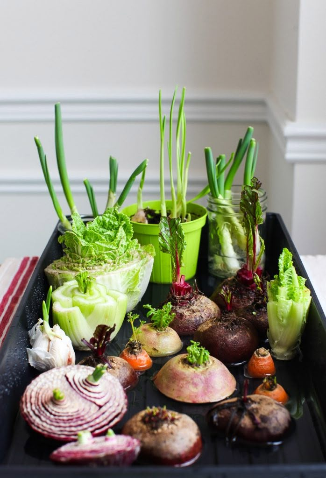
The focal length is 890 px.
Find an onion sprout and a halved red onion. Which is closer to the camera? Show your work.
Onion sprout: pixel (62, 159), depth ≈ 113.3 cm
Halved red onion: pixel (73, 403), depth ≈ 83.6 cm
Compare the depths: 83.6 < 113.3
Answer: halved red onion
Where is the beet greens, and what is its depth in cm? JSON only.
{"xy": [251, 234], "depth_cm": 106.3}
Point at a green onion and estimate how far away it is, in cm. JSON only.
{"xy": [170, 159], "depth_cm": 111.7}
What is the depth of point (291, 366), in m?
0.95
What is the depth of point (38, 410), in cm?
84.0
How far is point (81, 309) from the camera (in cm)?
98.1
